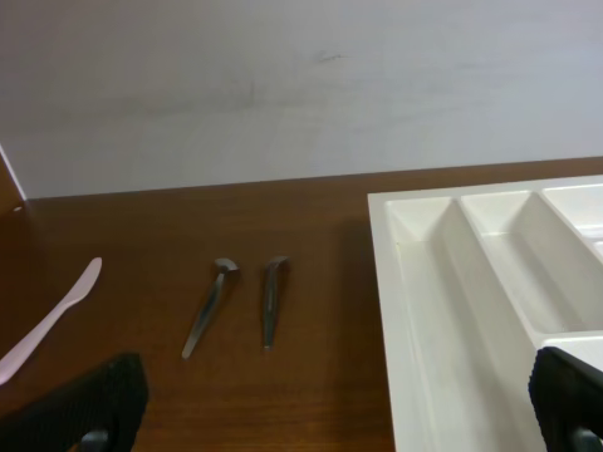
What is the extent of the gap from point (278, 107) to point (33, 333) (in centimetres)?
39.2

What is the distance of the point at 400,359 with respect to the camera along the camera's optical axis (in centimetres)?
23.5

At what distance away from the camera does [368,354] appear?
1.015ft

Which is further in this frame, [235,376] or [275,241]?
[275,241]

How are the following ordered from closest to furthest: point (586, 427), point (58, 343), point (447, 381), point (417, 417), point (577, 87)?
point (586, 427), point (417, 417), point (447, 381), point (58, 343), point (577, 87)

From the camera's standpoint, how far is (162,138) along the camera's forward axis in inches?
24.72

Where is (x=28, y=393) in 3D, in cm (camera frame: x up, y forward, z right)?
(-12.8, 33.1, -20.8)

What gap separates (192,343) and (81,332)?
4.51 inches

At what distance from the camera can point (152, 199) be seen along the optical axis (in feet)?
2.09

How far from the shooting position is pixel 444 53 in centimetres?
52.9

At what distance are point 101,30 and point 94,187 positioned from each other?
0.23 meters

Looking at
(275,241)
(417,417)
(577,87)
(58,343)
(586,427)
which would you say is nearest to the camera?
(586,427)

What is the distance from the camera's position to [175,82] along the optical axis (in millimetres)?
588

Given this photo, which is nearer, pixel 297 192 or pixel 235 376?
pixel 235 376

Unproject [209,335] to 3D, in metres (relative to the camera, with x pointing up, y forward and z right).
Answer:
(-0.094, 0.356, -0.077)

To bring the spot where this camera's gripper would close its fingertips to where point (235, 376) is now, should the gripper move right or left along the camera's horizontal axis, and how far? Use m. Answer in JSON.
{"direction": "left", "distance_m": 0.057}

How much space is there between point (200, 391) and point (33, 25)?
55.6 centimetres

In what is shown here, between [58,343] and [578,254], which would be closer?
[578,254]

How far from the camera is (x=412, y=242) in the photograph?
1.420ft

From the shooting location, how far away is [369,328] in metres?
0.33

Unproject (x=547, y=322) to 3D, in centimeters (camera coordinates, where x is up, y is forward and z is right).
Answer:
(-7.8, 31.1, 19.9)

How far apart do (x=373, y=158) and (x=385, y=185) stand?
59 millimetres

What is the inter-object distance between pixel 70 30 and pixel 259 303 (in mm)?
471

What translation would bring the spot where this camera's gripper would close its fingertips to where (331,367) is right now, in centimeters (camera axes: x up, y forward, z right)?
(-7.2, 21.0, 1.4)

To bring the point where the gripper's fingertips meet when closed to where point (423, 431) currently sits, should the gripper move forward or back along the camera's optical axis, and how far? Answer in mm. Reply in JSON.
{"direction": "forward", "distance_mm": 102}

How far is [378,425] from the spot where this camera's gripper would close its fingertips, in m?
0.19

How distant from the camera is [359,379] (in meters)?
0.29
